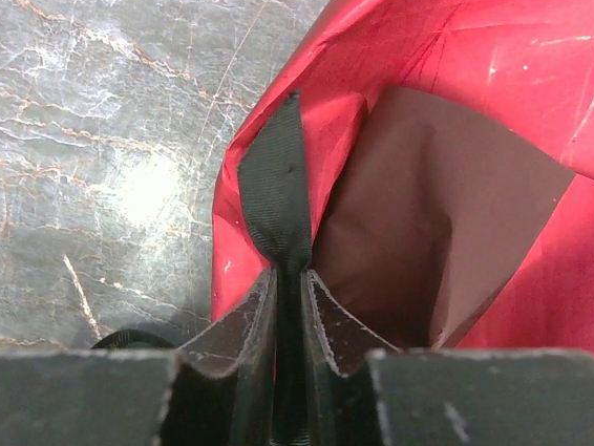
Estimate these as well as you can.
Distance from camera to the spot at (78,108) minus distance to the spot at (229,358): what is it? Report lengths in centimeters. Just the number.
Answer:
10.0
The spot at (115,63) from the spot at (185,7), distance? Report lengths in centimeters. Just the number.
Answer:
3.8
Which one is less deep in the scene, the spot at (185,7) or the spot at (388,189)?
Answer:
spot at (388,189)
